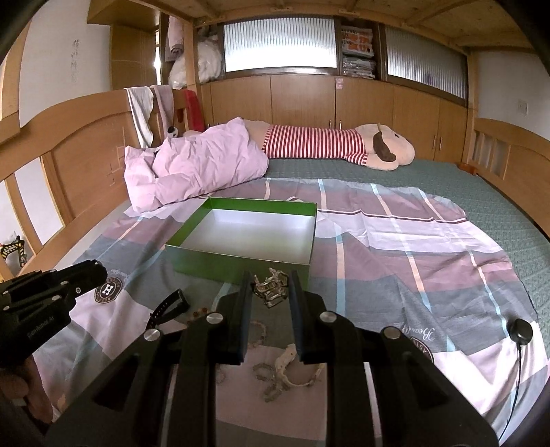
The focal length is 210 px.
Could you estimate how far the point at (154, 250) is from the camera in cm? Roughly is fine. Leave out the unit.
46
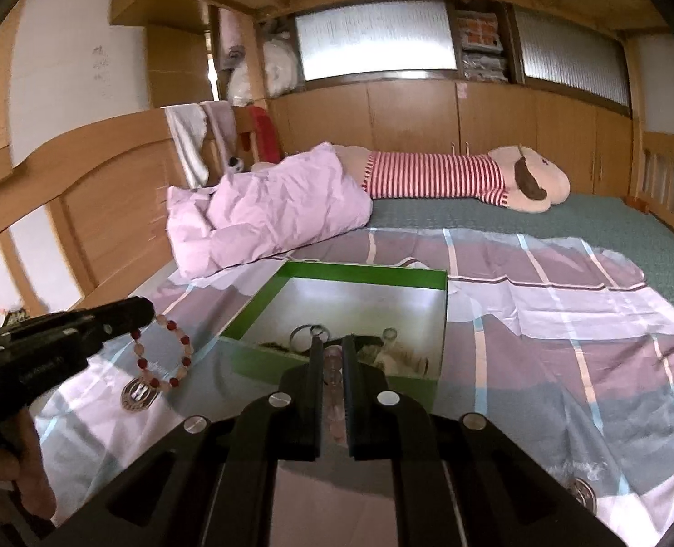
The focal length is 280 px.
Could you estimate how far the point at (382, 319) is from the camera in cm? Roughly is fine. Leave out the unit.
44
